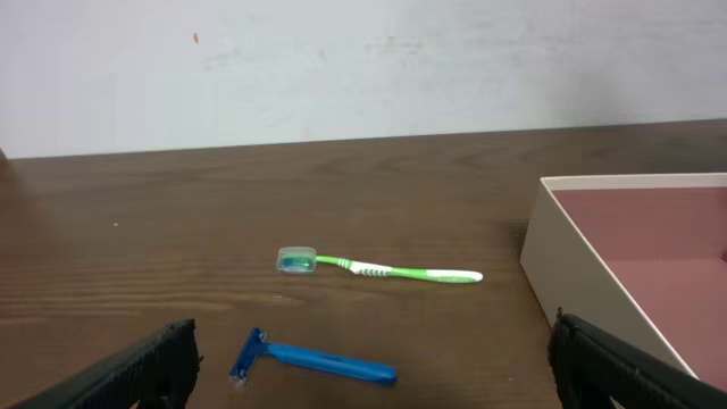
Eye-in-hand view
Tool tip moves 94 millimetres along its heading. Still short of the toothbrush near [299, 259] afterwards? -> yes
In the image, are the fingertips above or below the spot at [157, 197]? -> below
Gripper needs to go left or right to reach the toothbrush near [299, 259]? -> left
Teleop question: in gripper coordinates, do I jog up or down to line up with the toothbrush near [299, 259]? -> down
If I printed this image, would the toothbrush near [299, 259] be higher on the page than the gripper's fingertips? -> yes
